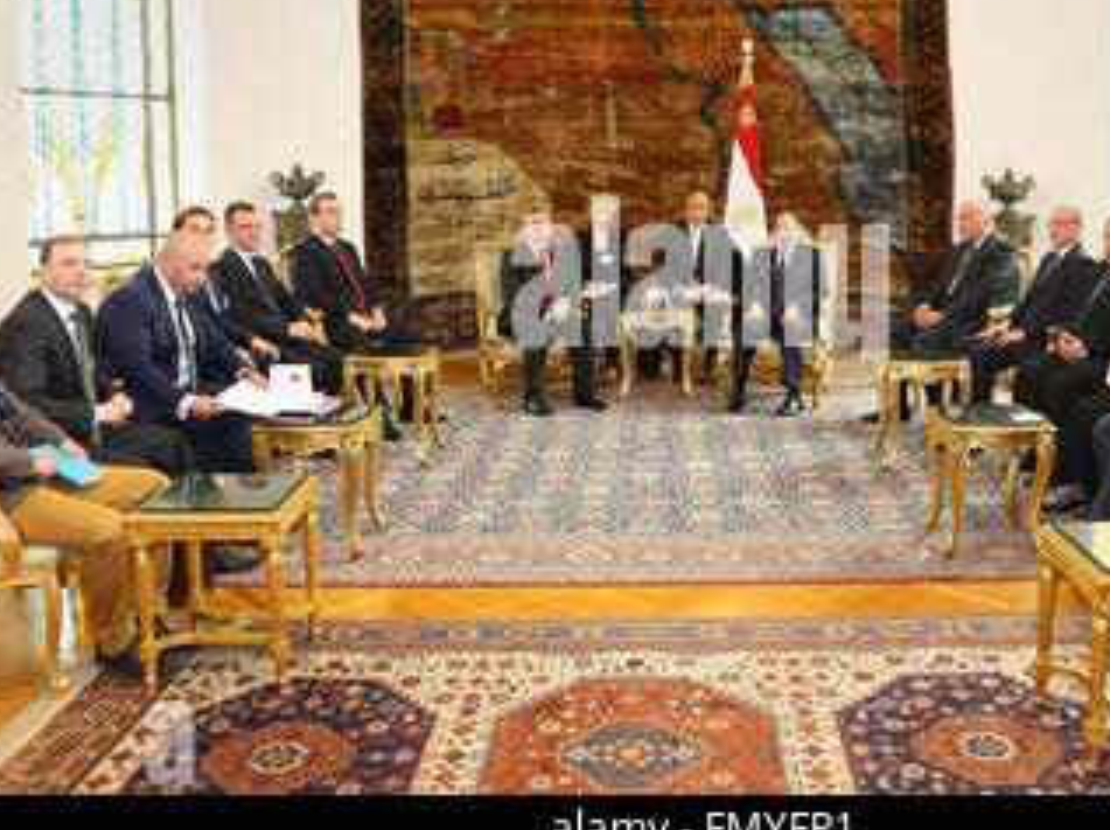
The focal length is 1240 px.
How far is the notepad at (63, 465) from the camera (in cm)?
452.3
